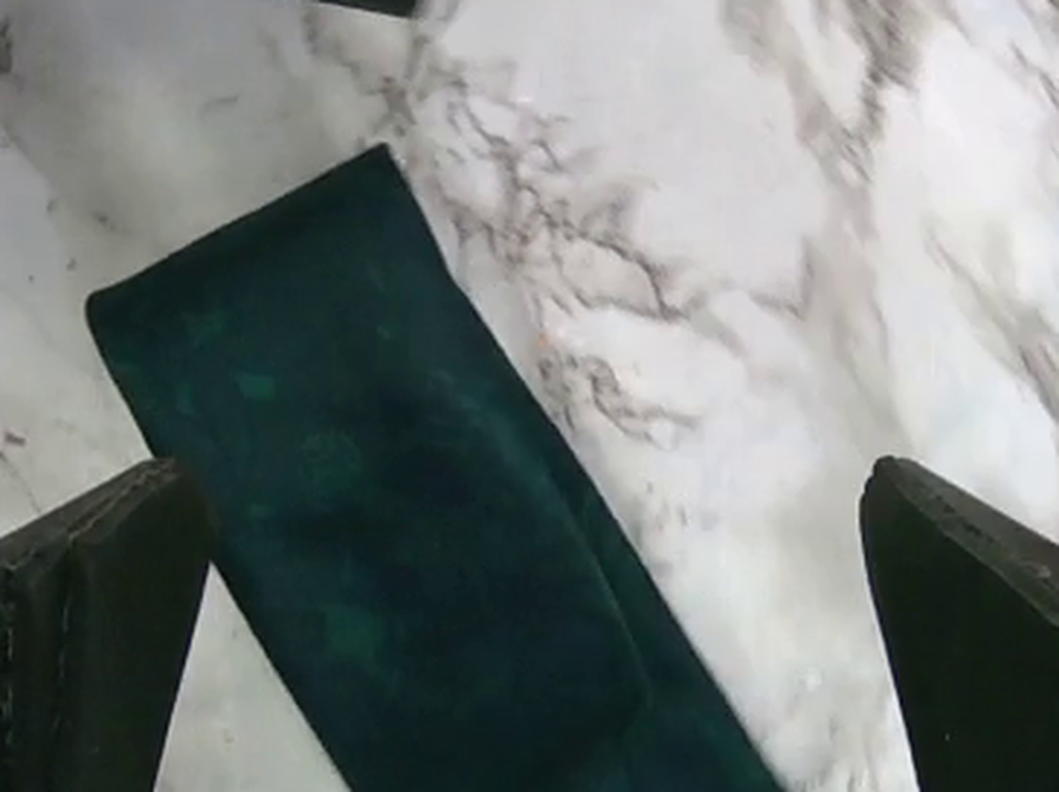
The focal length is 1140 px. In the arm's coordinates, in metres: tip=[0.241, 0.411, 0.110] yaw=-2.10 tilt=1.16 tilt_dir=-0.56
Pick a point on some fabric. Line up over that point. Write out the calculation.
Fabric: at (451, 601)
Where the gripper would land: (523, 531)
Offset right in the picture: about -0.012 m
Offset up in the picture: about -0.012 m
Picture right, in the arm's axes = (cos(yaw), sin(yaw)) = (cos(-2.10), sin(-2.10)) = (-0.505, -0.863)
Picture up, in the arm's axes = (-sin(yaw), cos(yaw)) = (0.863, -0.505)
Move = offset right * picture right + offset up * picture up = -0.012 * (-0.505, -0.863) + (-0.012) * (0.863, -0.505) = (-0.004, 0.016) m
Target = tip + move = (0.241, 0.411) + (-0.004, 0.016) = (0.237, 0.427) m
Distance to move = sqrt((-0.004)^2 + 0.016^2) = 0.016 m
Lined up already (within 0.02 m)? 0.016 < 0.02, so yes
